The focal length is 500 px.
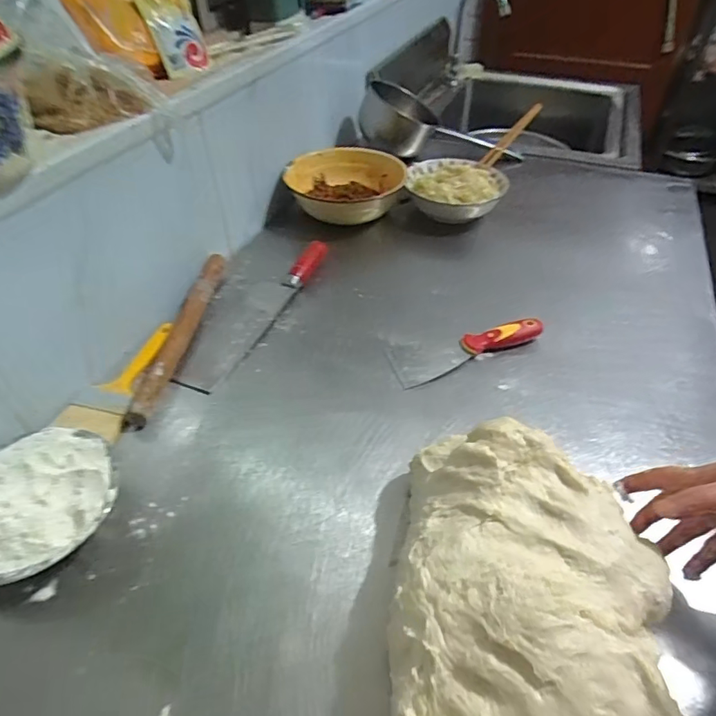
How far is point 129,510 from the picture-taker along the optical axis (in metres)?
0.485

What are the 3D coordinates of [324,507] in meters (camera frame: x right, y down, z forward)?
(-0.033, 0.147, 0.489)

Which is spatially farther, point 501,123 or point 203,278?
point 501,123

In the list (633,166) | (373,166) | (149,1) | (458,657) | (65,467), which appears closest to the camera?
(458,657)

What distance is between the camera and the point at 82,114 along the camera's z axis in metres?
0.535

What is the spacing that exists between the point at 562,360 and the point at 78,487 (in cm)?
55.5

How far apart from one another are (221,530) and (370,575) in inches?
5.76

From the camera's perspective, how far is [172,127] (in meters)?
0.607

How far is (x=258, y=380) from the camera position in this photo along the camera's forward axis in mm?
604

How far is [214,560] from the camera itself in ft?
1.472

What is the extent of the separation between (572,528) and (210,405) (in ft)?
1.309

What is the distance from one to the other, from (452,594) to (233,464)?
0.277 meters

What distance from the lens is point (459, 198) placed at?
0.825m

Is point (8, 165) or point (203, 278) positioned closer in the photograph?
point (8, 165)

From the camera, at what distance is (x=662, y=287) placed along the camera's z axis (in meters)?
0.753

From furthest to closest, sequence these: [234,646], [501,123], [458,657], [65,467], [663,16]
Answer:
[663,16] > [501,123] > [65,467] > [234,646] > [458,657]

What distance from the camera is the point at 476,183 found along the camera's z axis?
0.851 meters

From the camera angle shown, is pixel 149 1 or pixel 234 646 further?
pixel 149 1

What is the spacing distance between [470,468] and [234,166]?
658mm

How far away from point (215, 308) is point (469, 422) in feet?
1.231

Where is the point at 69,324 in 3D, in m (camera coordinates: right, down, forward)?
(-0.341, -0.039, 0.589)

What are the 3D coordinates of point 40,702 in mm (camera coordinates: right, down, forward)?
(-241, 261, 379)

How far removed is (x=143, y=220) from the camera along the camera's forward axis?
24.77 inches
